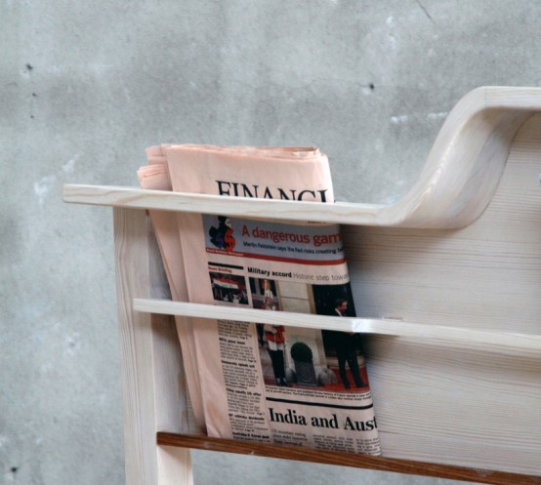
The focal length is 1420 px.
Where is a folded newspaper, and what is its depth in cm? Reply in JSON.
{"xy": [262, 279], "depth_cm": 140.8}
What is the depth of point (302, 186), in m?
1.354
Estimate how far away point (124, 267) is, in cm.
149.4
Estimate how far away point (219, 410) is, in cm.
148.8
